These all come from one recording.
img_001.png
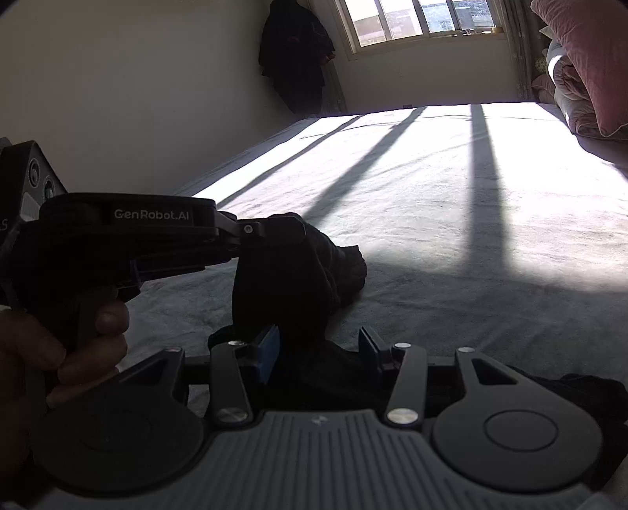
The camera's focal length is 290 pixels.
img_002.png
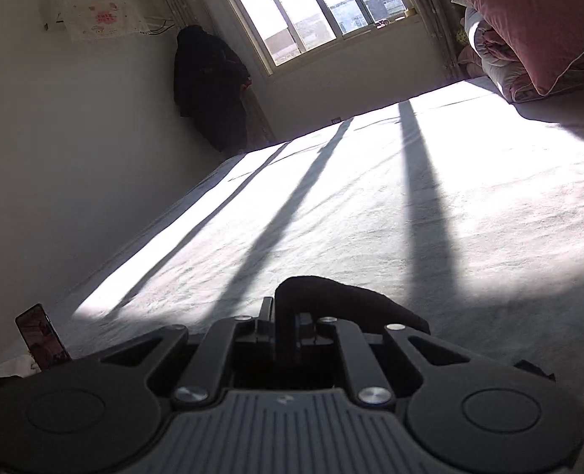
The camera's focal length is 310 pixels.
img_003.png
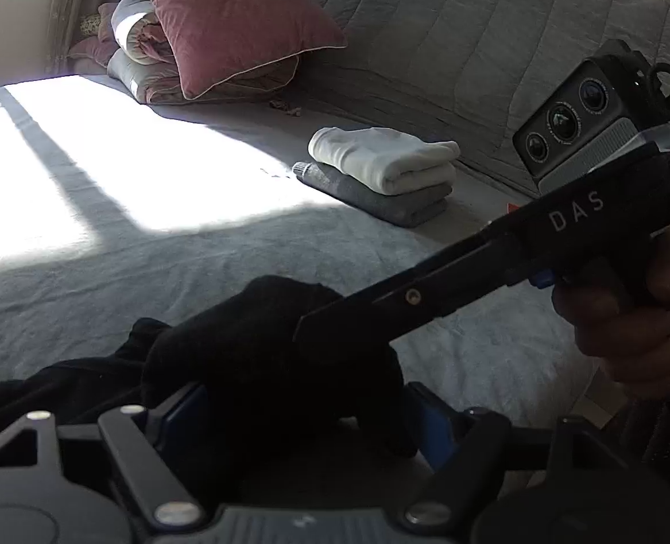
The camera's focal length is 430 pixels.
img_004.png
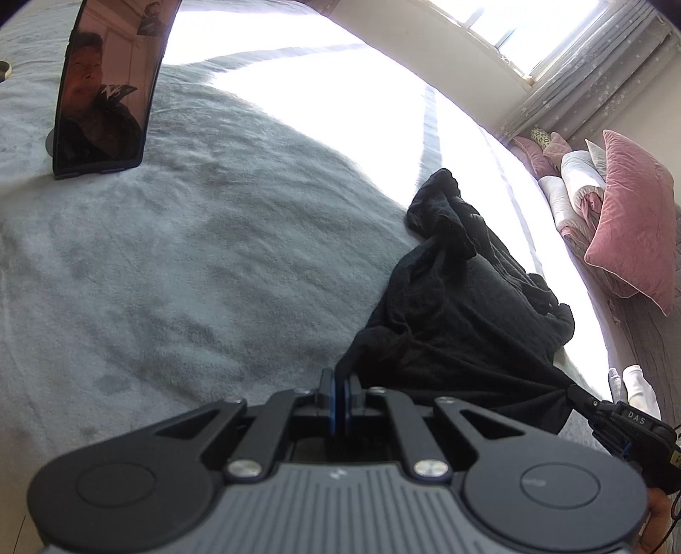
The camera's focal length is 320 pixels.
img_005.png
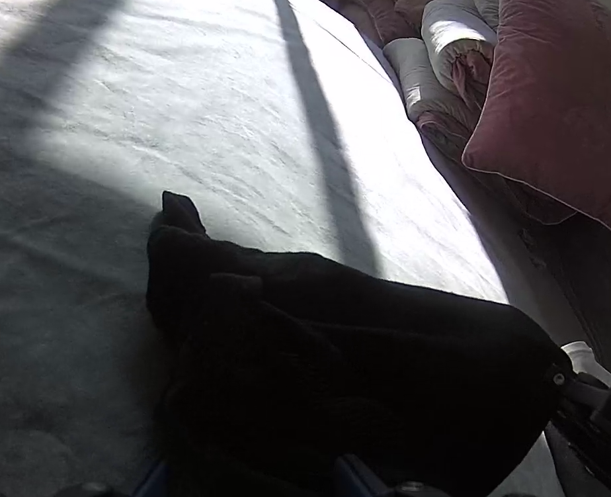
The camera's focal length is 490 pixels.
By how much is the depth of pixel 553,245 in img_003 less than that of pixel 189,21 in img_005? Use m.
0.399 m
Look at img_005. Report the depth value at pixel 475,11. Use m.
1.142 m
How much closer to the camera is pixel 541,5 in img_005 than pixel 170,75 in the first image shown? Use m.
0.564 m
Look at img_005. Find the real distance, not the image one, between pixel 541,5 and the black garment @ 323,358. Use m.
1.054 m
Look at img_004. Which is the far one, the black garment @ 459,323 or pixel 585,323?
pixel 585,323
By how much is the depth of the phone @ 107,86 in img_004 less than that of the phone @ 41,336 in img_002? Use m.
0.278 m
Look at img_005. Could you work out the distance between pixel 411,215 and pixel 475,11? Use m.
0.884 m
